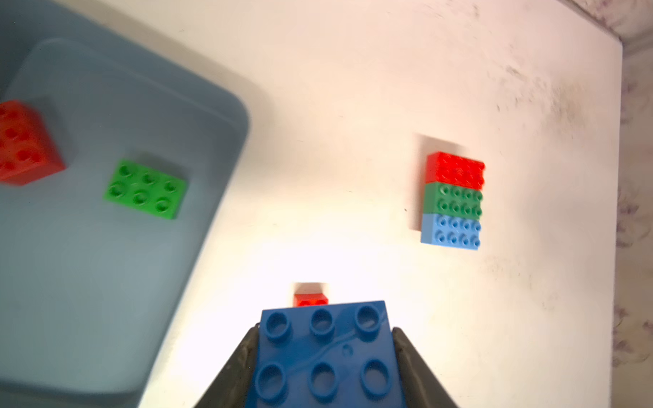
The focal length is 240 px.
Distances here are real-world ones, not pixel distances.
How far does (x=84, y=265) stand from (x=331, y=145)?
0.238m

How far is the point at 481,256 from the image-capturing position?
32.3cm

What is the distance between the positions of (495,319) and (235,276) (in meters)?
0.341

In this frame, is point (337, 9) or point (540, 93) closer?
point (337, 9)

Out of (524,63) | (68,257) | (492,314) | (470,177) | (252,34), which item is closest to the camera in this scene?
(68,257)

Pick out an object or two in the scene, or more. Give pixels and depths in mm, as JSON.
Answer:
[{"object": "held brick", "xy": [323, 363], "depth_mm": 68}]

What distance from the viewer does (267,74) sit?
9.72 inches

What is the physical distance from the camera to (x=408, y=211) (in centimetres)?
29.2

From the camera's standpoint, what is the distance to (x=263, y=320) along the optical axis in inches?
2.96

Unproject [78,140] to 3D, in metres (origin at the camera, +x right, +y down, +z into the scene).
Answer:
(-0.204, -0.048, 0.199)

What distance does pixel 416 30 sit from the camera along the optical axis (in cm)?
30.6

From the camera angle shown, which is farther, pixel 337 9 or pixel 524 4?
pixel 524 4

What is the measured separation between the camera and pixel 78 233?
19.6cm

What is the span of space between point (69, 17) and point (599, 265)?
2.362ft

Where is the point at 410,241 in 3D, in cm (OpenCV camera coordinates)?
(10.1, 4.3, 29.1)

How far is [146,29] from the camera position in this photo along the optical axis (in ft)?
0.709

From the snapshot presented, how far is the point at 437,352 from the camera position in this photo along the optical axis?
297 millimetres

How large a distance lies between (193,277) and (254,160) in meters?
0.116
